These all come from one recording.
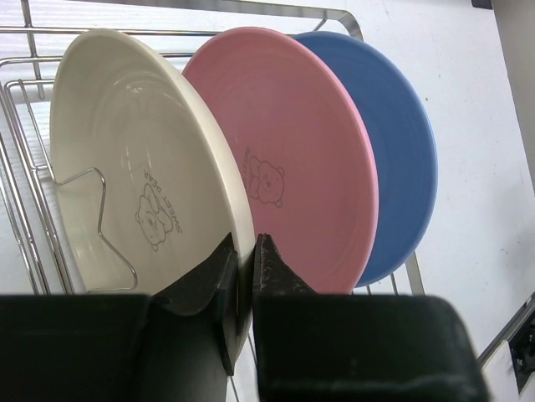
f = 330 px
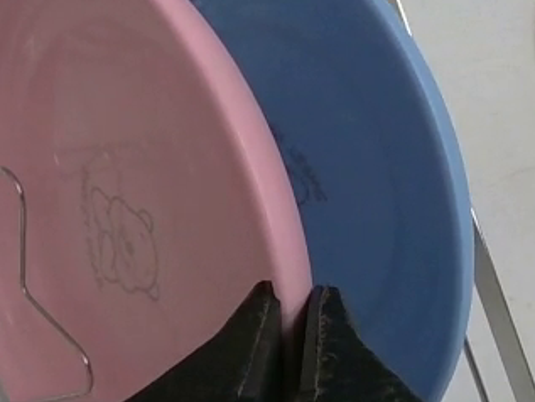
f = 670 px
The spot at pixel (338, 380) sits 0.088m from the camera.
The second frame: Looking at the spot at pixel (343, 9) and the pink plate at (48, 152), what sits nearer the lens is the spot at pixel (343, 9).
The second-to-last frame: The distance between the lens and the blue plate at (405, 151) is 0.204m.
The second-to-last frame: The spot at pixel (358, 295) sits 0.034m from the camera.
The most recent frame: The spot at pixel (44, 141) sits 0.220m from the camera.
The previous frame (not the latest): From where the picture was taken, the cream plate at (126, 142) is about 0.195m away.
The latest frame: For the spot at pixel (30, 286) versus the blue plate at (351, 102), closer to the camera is the blue plate at (351, 102).
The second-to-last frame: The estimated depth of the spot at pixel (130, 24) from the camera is 0.307m.
